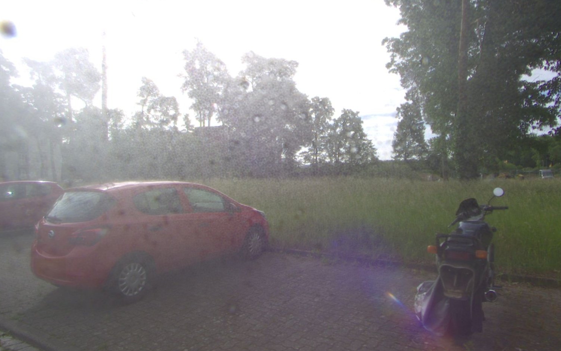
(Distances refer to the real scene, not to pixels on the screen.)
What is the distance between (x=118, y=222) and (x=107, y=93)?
25793 millimetres

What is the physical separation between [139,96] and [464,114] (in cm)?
6777

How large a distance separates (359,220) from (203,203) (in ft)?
10.3

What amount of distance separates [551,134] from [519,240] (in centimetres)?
2349

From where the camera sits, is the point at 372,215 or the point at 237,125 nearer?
the point at 372,215

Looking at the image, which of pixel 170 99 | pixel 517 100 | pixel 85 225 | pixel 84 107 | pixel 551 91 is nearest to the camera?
pixel 85 225

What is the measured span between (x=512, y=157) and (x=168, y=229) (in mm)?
26028

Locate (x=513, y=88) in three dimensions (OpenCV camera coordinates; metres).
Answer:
(11.57, -4.16, 18.10)

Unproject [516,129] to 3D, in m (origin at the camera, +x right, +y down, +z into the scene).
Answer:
(11.86, -2.20, 18.32)

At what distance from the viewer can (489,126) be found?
17815mm

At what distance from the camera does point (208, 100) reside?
48660 mm

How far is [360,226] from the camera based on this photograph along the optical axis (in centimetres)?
727

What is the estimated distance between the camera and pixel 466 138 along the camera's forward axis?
2256cm

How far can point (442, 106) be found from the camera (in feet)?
79.9

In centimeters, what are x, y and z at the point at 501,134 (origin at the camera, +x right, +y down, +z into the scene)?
(1099, -195, 1817)

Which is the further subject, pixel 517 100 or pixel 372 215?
pixel 517 100

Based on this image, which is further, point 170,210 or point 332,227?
point 332,227

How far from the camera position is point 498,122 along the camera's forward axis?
1795 centimetres

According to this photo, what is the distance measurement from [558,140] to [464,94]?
8.32 metres

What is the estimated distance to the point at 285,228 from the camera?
7797mm

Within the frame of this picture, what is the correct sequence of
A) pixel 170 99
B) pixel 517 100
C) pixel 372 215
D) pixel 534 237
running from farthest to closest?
1. pixel 170 99
2. pixel 517 100
3. pixel 372 215
4. pixel 534 237

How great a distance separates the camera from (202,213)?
571cm

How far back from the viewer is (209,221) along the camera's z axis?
5781mm
